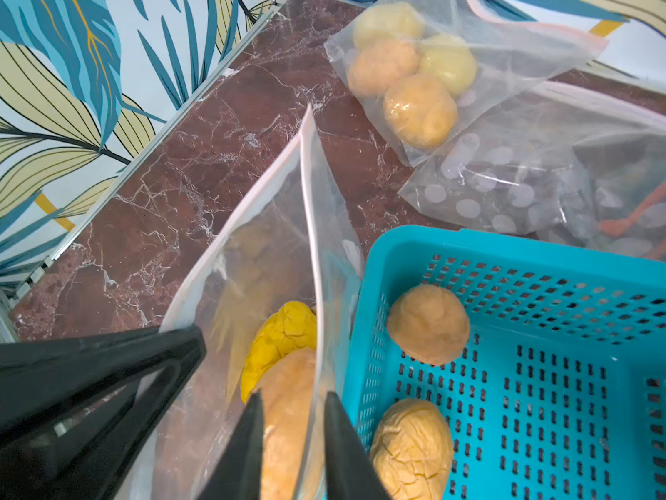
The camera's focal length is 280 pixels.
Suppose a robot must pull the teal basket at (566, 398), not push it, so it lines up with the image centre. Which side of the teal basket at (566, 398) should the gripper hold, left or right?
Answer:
left
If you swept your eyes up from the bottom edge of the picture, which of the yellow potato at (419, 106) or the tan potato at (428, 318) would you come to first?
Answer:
the tan potato
